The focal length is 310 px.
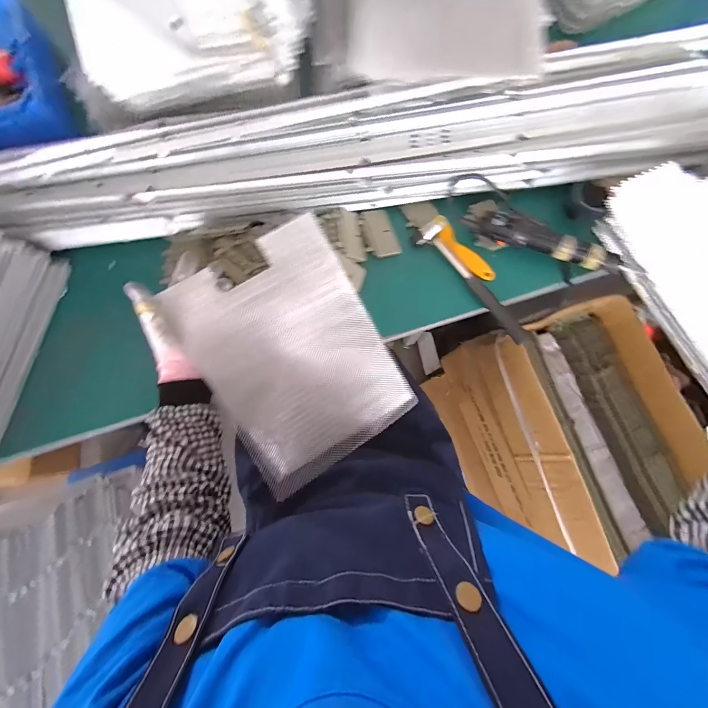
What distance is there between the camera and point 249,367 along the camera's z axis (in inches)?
18.30

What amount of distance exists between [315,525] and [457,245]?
0.455 m

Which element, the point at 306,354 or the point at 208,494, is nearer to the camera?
the point at 208,494

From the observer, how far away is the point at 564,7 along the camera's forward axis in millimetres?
598

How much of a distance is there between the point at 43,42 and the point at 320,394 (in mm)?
756

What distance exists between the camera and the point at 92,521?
1.932 feet

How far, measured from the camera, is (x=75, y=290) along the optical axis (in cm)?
52.8

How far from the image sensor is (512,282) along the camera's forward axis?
0.540m

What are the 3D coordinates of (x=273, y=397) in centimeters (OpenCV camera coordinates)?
(-12.1, 6.5, 47.5)

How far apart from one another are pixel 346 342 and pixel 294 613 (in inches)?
13.47

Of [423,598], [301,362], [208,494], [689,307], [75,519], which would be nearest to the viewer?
[423,598]

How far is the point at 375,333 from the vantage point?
1.627ft

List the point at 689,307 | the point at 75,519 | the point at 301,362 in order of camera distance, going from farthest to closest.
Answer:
1. the point at 689,307
2. the point at 75,519
3. the point at 301,362

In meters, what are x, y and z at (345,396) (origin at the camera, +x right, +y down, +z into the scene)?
(-0.013, 0.067, 0.498)

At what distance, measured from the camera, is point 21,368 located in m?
0.486

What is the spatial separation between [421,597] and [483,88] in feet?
2.109

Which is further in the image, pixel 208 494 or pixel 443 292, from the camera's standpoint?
pixel 443 292

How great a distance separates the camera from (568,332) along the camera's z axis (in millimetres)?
708

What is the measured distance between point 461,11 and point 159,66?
45.2cm

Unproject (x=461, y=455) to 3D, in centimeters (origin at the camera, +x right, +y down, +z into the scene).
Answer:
(32.2, 30.5, 94.7)

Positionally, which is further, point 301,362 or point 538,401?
point 538,401

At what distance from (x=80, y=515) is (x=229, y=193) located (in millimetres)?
624

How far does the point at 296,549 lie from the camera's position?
26.9 centimetres
